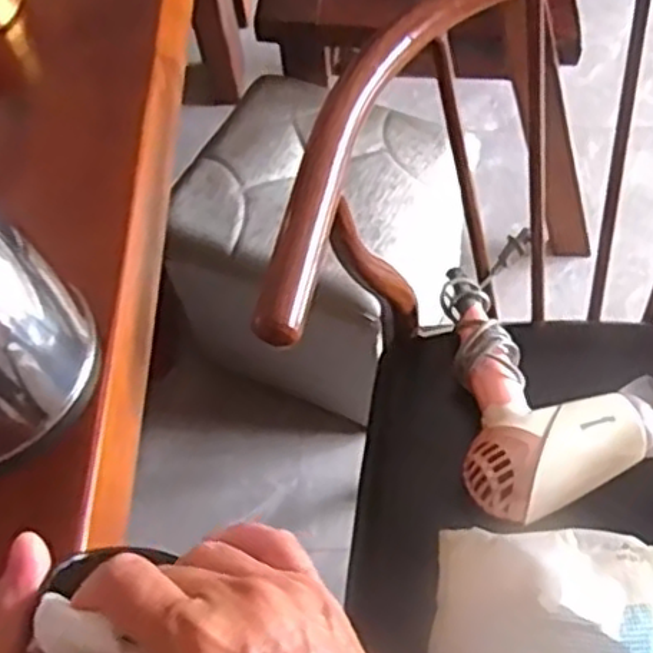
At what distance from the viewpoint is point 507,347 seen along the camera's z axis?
69.3 centimetres

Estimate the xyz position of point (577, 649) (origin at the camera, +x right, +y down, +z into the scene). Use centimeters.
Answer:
(17.4, 22.3, 54.2)

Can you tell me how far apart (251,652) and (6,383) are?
0.924 ft

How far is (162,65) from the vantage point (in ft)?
2.13

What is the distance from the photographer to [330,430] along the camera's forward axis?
122.7 centimetres

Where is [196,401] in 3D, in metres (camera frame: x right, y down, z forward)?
(-0.186, 0.116, 1.273)

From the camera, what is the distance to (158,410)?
50.17 inches

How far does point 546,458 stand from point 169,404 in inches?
30.74

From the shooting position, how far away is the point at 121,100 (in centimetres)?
59.9

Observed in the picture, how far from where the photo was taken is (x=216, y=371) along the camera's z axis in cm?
126.8

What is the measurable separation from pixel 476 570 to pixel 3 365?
343 millimetres

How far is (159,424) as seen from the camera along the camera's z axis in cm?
127.6

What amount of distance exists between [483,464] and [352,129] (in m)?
0.27

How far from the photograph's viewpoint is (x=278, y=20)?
112.0 centimetres

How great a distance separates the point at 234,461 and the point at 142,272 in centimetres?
72.9

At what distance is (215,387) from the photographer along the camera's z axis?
1270 mm

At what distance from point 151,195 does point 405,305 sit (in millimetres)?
250

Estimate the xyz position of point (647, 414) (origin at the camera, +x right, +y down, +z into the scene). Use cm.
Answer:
(26.5, 7.3, 64.5)
